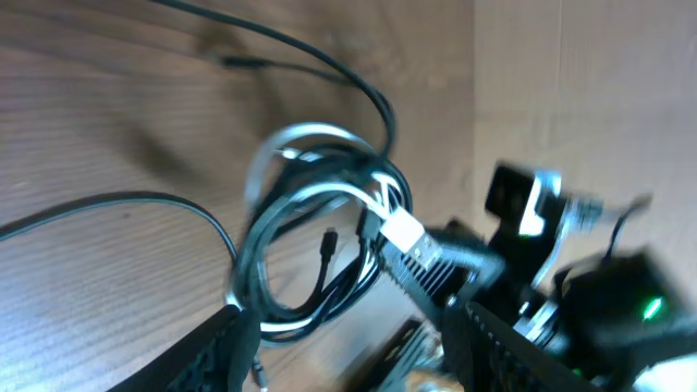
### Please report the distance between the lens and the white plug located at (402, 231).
0.208 m

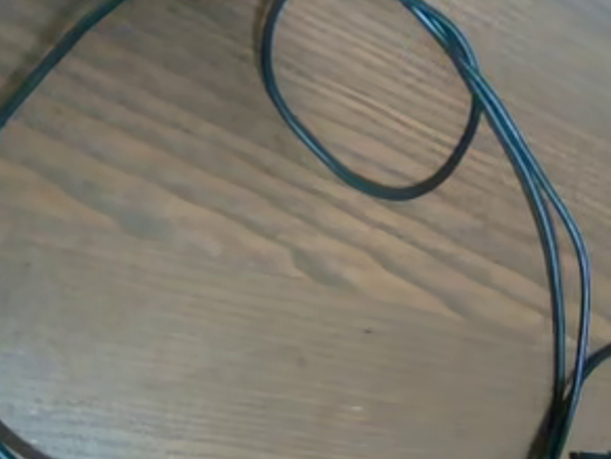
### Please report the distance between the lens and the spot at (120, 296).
0.262 m

